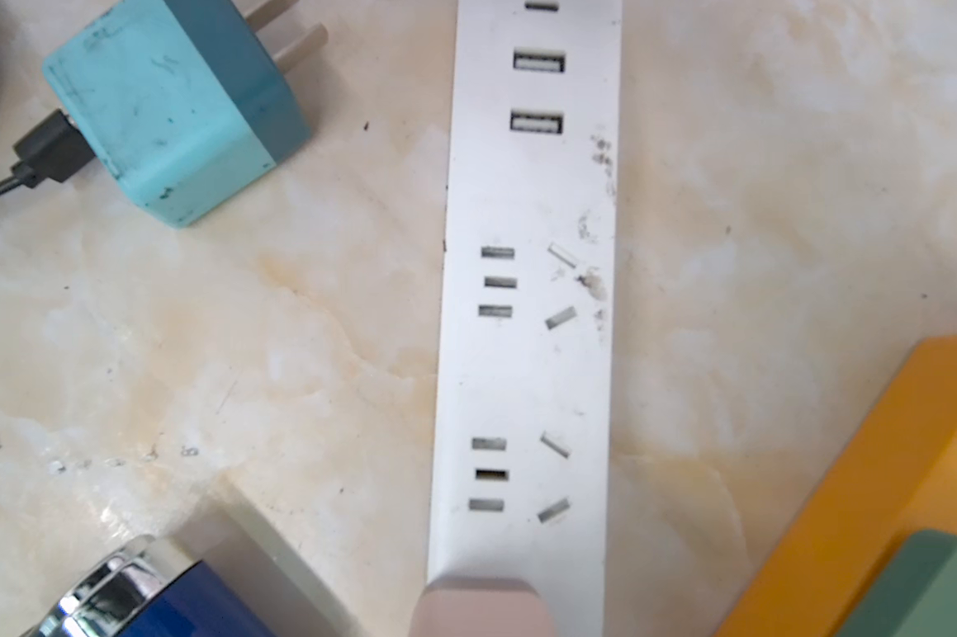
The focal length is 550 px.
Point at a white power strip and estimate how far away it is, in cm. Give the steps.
Position in the image: (535, 101)
Edge pixels: (444, 276), (613, 281)
Apparent size = sqrt((613 - 444)**2 + (281 - 276)**2) = 169 px
True size ~ 4.0 cm
Distance from the camera = focal length * true size / apparent size = 550 * 4.0 / 169 = 13.0 cm
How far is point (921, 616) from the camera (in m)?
0.105
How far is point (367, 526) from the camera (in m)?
0.147
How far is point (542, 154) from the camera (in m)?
0.133
